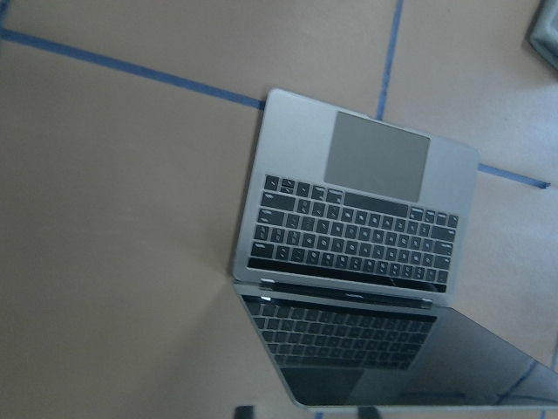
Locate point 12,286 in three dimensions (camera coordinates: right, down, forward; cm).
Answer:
(-24.5, 6.9, 37.1)

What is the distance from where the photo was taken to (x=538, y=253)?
602mm

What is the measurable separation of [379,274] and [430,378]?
0.601ft

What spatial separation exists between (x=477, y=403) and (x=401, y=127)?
316 millimetres

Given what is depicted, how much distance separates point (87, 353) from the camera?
396mm

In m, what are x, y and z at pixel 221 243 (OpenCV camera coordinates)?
(-0.062, 0.034, 0.436)

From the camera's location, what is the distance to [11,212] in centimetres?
36.8

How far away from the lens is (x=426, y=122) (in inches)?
20.50

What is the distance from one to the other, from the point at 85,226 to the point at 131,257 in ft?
0.171

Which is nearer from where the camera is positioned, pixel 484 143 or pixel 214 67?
pixel 214 67

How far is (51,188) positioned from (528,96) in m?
0.621

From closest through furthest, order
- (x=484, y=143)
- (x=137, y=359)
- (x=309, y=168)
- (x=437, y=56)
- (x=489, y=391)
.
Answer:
(x=489, y=391), (x=137, y=359), (x=309, y=168), (x=437, y=56), (x=484, y=143)

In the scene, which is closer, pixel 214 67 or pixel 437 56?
pixel 214 67

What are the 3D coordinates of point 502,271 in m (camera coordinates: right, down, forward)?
(0.319, 0.085, 0.579)

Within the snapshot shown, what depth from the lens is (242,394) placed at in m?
0.453

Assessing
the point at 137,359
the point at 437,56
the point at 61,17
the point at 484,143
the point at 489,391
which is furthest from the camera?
the point at 484,143

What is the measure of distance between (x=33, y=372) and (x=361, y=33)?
50.0cm

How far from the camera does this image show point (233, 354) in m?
0.447

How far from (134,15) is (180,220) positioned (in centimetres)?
20.6

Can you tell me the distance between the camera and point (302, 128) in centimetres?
45.2

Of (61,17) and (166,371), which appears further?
(166,371)

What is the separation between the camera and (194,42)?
0.416 metres

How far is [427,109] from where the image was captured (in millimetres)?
520
